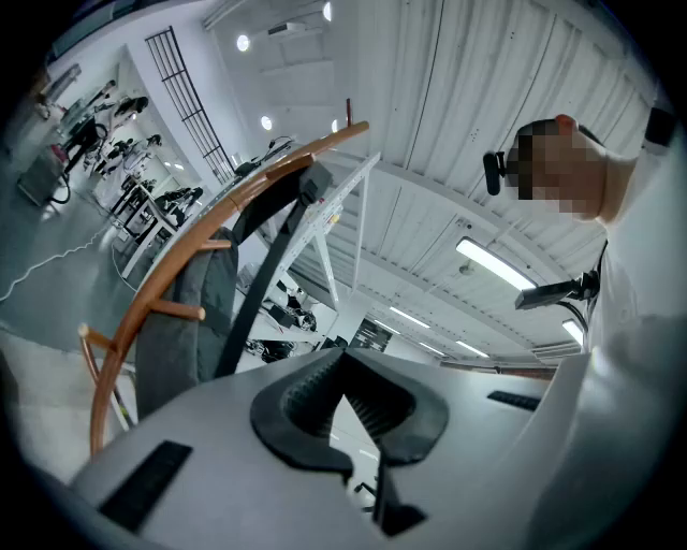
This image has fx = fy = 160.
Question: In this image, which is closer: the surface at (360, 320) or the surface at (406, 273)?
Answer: surface at (406, 273)

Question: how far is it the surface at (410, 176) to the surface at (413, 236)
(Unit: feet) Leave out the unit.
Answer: 3.5

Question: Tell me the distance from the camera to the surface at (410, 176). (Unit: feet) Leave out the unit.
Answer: 5.0

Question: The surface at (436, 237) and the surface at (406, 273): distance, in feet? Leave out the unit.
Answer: 4.2

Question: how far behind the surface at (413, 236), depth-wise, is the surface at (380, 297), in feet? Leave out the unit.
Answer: 7.7

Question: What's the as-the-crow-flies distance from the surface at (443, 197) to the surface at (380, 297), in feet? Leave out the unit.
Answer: 11.9

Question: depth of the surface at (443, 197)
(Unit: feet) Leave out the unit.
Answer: 4.7

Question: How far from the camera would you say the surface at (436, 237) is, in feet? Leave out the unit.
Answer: 7.0

